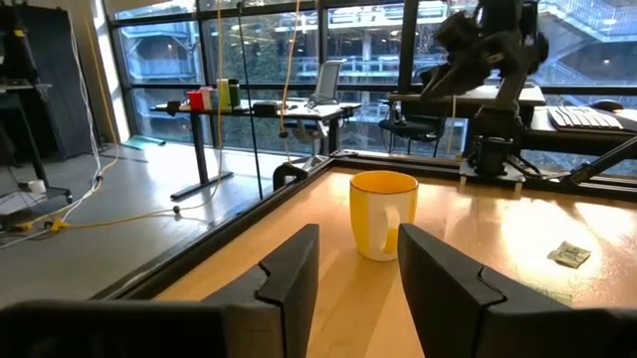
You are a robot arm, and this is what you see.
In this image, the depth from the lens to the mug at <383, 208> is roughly 38.0 cm.
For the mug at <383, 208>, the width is 7.9 cm.
